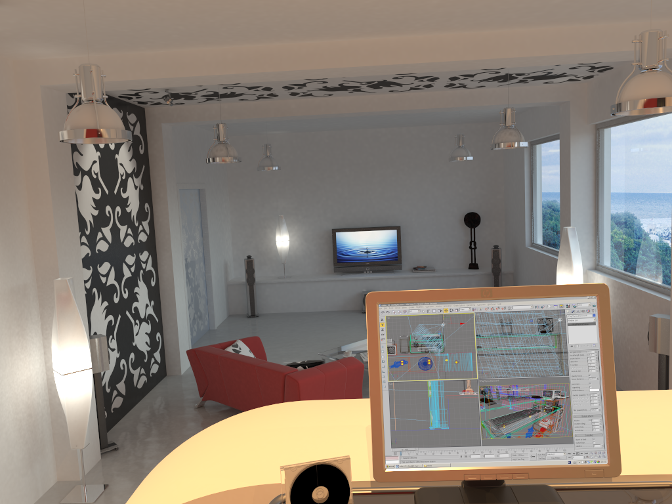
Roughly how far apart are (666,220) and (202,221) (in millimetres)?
7073

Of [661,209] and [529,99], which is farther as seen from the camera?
[529,99]

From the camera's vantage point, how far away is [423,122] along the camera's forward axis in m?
10.8

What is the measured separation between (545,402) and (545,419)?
0.03 m

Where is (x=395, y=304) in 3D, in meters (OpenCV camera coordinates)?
(0.11, 0.10, 1.11)

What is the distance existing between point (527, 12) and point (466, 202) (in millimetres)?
7775

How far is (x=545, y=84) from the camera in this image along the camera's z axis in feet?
23.2

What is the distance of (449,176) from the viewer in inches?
454

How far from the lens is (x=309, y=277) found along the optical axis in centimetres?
1139

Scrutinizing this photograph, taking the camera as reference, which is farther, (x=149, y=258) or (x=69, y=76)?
(x=149, y=258)

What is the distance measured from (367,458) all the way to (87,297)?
4951 mm

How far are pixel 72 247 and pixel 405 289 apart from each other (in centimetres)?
722

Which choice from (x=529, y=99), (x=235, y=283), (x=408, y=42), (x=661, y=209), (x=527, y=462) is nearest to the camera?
(x=527, y=462)

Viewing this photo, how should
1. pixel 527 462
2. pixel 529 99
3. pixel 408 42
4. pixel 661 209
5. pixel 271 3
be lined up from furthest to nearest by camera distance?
pixel 529 99 > pixel 661 209 > pixel 408 42 > pixel 271 3 > pixel 527 462

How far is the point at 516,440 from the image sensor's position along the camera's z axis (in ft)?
3.57

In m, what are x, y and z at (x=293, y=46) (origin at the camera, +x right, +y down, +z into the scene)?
(-0.33, -1.59, 4.49)

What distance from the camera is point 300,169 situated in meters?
11.7

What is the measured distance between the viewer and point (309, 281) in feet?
36.9

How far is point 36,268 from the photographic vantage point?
4.78 meters

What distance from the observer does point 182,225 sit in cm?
898

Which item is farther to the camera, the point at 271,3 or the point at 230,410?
the point at 230,410

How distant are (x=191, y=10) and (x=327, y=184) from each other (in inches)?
320

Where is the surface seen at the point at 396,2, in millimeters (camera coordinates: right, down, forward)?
(372, -1542, 3602)
